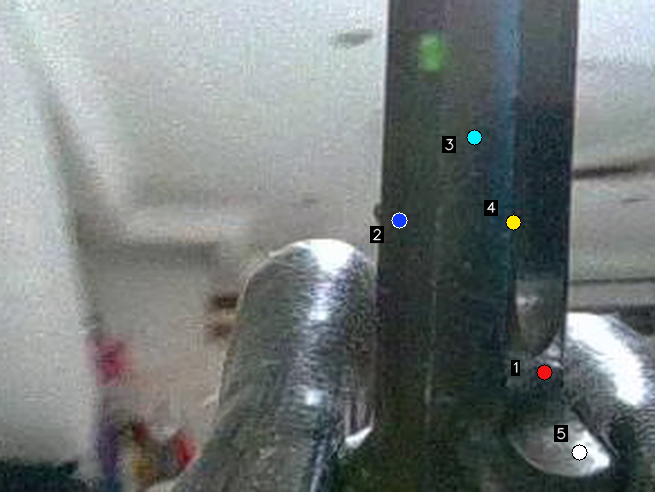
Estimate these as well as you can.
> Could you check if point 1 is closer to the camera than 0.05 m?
no
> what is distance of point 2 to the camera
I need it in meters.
0.066 m
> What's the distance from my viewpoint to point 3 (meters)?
0.064 m
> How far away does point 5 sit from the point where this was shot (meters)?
0.063 m
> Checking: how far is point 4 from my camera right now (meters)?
0.064 m
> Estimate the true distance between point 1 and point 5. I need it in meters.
0.006 m
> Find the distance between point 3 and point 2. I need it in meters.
0.008 m
